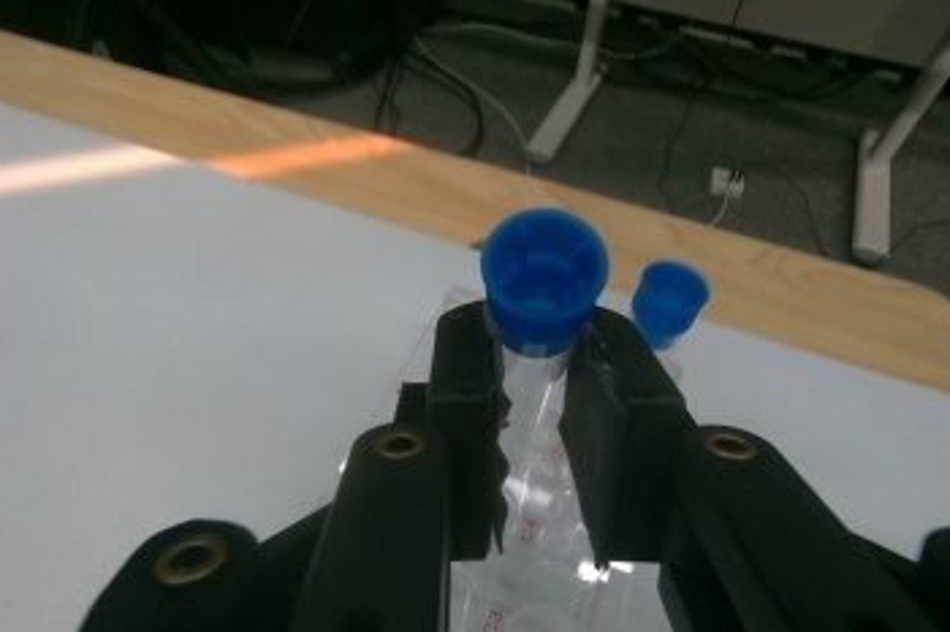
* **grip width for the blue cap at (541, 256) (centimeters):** 1.3
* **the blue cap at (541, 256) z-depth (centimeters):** 6.9
